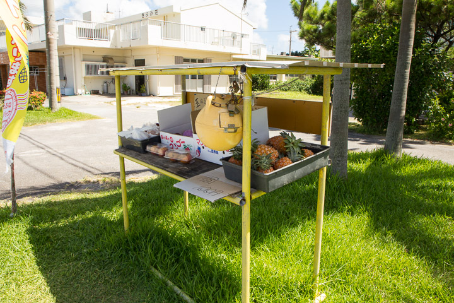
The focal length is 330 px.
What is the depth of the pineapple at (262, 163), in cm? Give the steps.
Opposite edges: (251, 162), (273, 162)
Actual size: about 12.0 cm
Apparent size = 273 - 251 = 22 px
Distance = focal length * actual size / apparent size = 330 * 12.0 / 22 = 180.0 cm
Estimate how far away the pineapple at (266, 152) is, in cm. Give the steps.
Opposite edges: (255, 149), (278, 157)
Actual size: about 14.1 cm
Apparent size = sqrt((278 - 255)^2 + (157 - 149)^2) = 24 px
Distance = focal length * actual size / apparent size = 330 * 14.1 / 24 = 193.9 cm
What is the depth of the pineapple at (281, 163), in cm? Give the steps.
Opposite edges: (273, 167), (291, 160)
Actual size: about 11.2 cm
Apparent size = sqrt((291 - 273)^2 + (167 - 160)^2) = 19 px
Distance = focal length * actual size / apparent size = 330 * 11.2 / 19 = 194.5 cm
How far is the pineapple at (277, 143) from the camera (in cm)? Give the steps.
Opposite edges: (266, 143), (285, 143)
Actual size: about 12.4 cm
Apparent size = 285 - 266 = 19 px
Distance = focal length * actual size / apparent size = 330 * 12.4 / 19 = 215.4 cm
